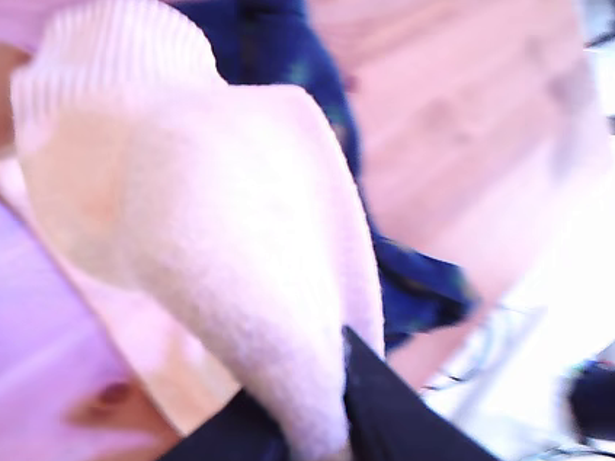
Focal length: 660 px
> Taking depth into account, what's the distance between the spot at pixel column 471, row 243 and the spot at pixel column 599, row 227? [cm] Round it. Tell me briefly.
Best guess: 22 cm.
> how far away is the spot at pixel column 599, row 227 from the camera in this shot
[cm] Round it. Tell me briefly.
About 67 cm from the camera.
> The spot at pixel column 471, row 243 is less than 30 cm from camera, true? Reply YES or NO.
NO.
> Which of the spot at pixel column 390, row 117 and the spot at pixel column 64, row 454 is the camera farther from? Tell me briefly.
Farther: the spot at pixel column 390, row 117
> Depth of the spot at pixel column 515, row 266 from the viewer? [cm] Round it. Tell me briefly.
Roughly 57 cm from the viewpoint.
